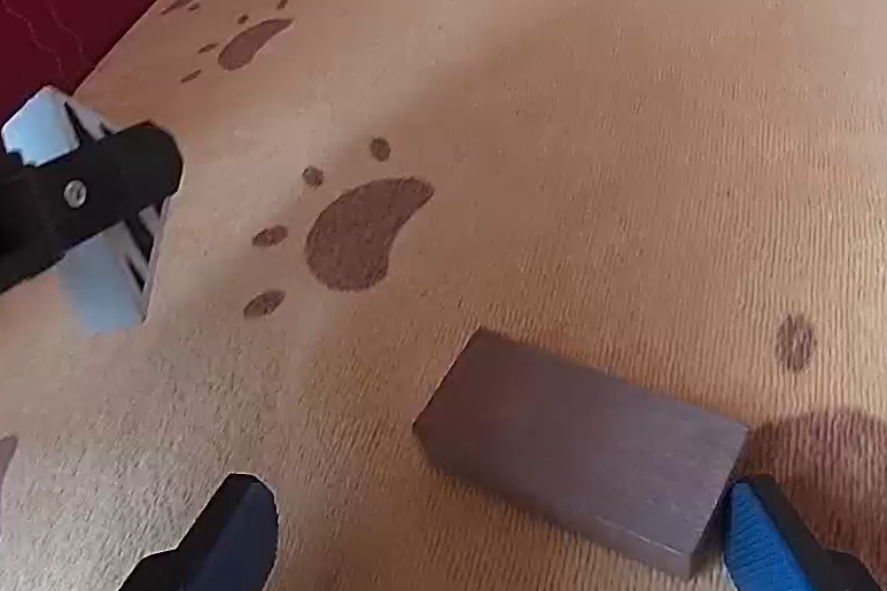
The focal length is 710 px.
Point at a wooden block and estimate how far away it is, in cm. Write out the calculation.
Position in the image: (629, 466)
Edges: (546, 516), (603, 373)
Apparent size = sqrt((603 - 546)^2 + (516 - 373)^2) = 154 px
Real size: about 2.8 cm
Distance = focal length * real size / apparent size = 710 * 2.8 / 154 = 12.9 cm
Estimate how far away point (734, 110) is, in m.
0.18
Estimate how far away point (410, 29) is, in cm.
26.2
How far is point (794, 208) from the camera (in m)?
0.16
